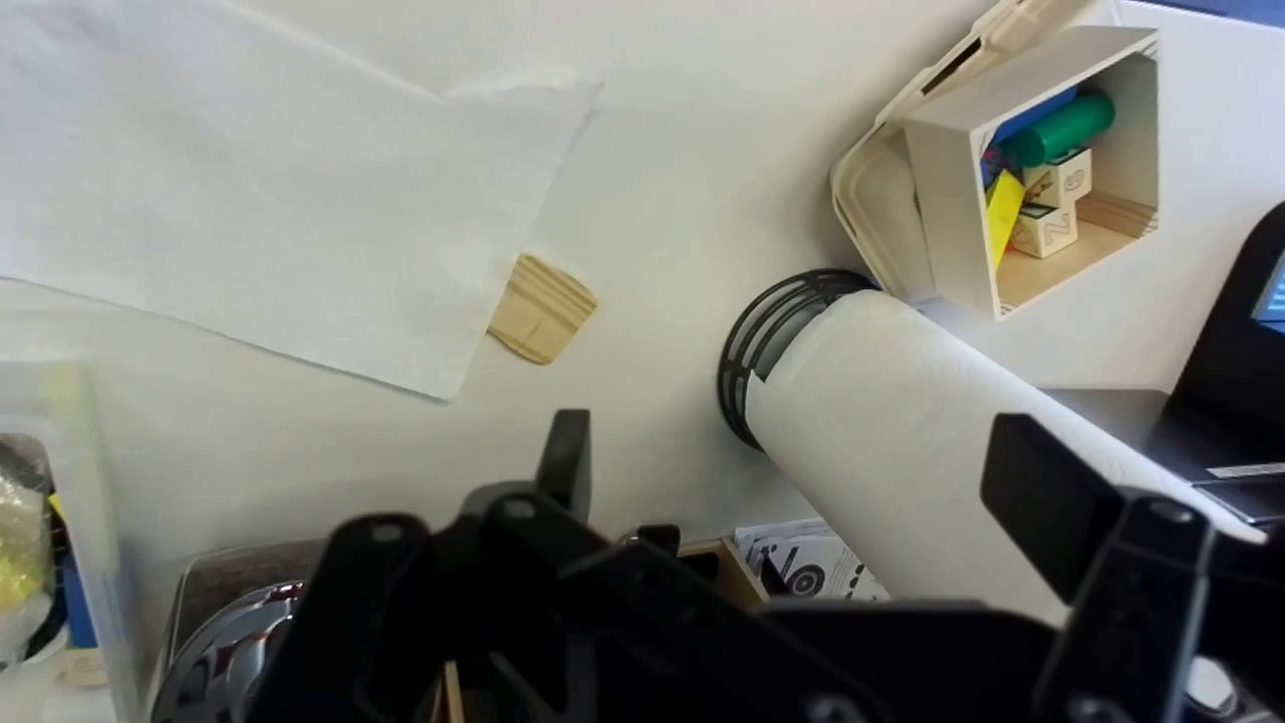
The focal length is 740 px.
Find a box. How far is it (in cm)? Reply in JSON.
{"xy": [1099, 58], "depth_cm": 41.8}
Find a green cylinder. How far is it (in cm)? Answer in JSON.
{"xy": [1081, 118], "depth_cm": 46.1}
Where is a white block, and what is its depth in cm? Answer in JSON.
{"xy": [1059, 182], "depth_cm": 47.6}
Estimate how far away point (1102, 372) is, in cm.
74.1
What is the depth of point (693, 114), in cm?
48.0
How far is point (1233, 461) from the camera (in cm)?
67.4
